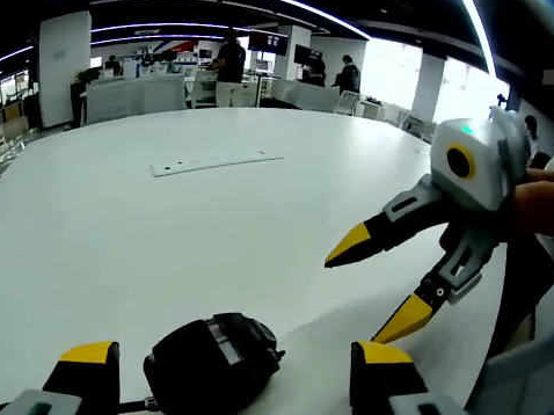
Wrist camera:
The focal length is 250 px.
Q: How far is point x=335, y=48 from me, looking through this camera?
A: Point x=335, y=48 sits about 573.5 cm away.
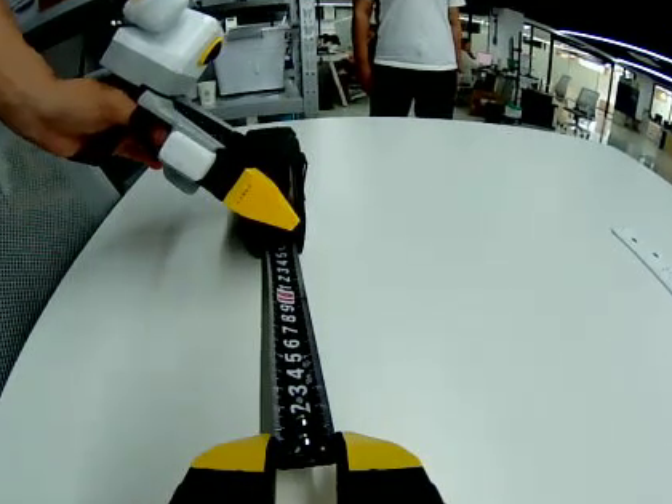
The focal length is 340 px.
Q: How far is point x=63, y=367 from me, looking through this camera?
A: Point x=63, y=367 sits about 15.8 cm away.
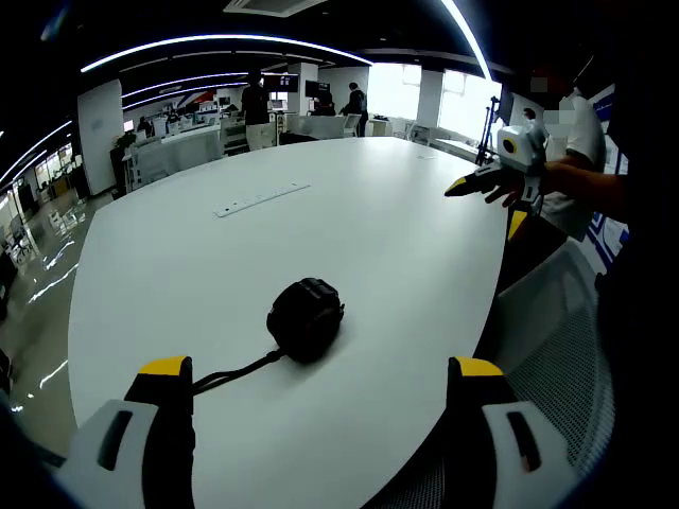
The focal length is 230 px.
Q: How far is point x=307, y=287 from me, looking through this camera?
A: Point x=307, y=287 sits about 23.0 cm away.
